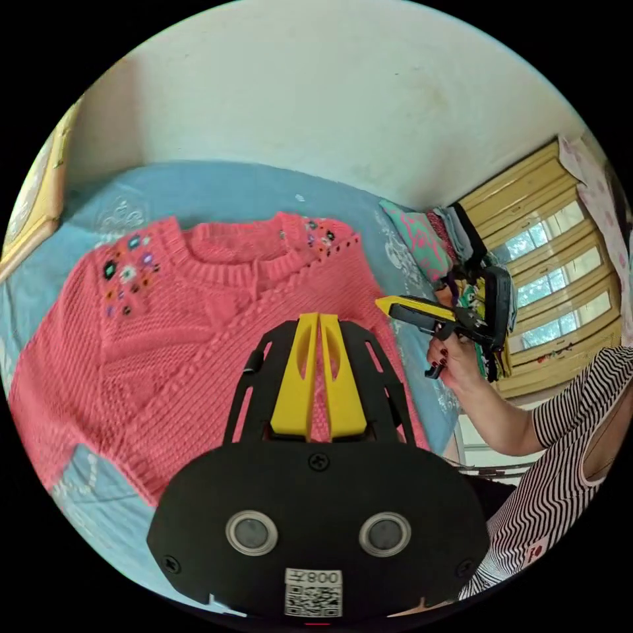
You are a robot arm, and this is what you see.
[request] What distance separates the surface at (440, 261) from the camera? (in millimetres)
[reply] It's 607 millimetres away.
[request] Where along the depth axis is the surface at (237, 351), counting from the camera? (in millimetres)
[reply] The depth is 202 millimetres.
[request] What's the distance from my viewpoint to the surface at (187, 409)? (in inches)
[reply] That's 5.9 inches.
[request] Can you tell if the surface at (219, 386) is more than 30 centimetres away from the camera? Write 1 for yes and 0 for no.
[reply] 0
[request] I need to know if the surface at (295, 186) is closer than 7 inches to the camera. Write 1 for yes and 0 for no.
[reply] 0
